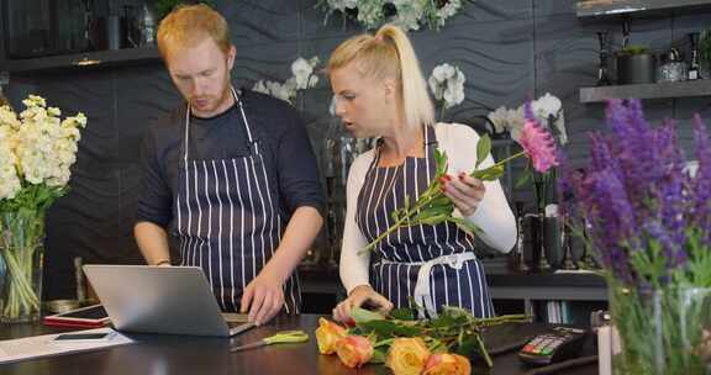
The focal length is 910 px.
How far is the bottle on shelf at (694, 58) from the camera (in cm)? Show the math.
Edge pixels: (693, 32), (693, 79)
Real size across the line of sight ≈ 15.5 cm
Size in pixels = 79 − 32 = 47 px
Distance from the camera = focal length × real size ÷ size in pixels = 910 × 15.5 ÷ 47 = 300.1 cm
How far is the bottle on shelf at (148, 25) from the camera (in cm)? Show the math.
Edge pixels: (145, 4), (144, 46)
Real size across the line of sight ≈ 18.1 cm
Size in pixels = √((145 − 144)² + (46 − 4)²) = 42 px
Distance from the camera = focal length × real size ÷ size in pixels = 910 × 18.1 ÷ 42 = 392.2 cm
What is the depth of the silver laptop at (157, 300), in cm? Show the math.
Edge pixels: (83, 266), (253, 326)
Real size across the line of sight ≈ 34.2 cm
Size in pixels = √((253 − 83)² + (326 − 266)²) = 180 px
Distance from the camera = focal length × real size ÷ size in pixels = 910 × 34.2 ÷ 180 = 172.9 cm
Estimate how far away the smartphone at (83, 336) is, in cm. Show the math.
Edge pixels: (55, 337), (113, 336)
Real size across the line of sight ≈ 11.3 cm
Size in pixels = √((113 − 55)² + (337 − 336)²) = 58 px
Distance from the camera = focal length × real size ÷ size in pixels = 910 × 11.3 ÷ 58 = 177.3 cm
